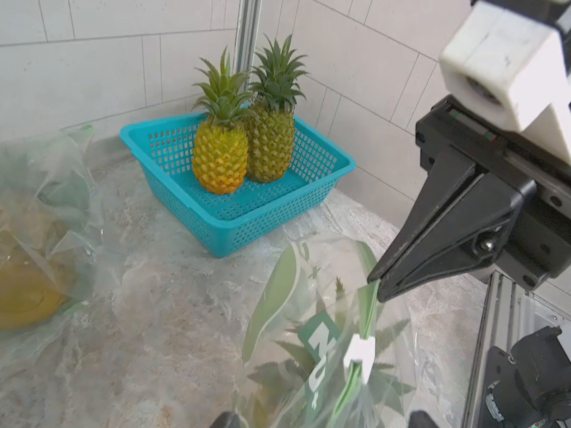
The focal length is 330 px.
### How far to go forward till I'm level with the bag located at 1,232? Tell me briefly.
That'd be 221 mm.

### The gripper needs to line up with the bag located at 1,232; what side-to-side move does that take? Tell me briefly.
Roughly 308 mm to the left.

